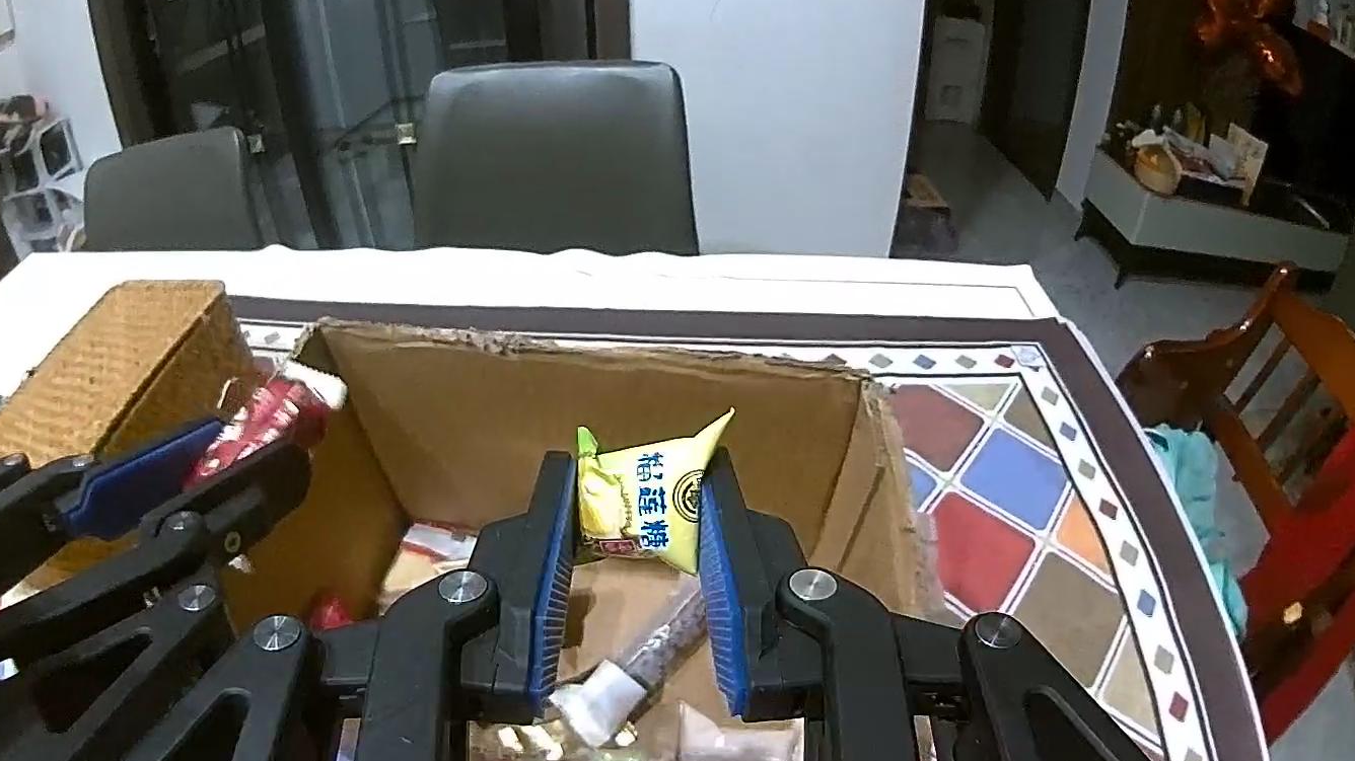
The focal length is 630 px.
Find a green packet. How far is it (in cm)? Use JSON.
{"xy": [638, 495], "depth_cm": 10.9}
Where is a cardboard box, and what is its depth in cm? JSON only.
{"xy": [447, 426], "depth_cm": 26.9}
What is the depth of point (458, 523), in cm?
31.9
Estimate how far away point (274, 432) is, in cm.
14.3
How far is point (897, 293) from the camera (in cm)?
52.4
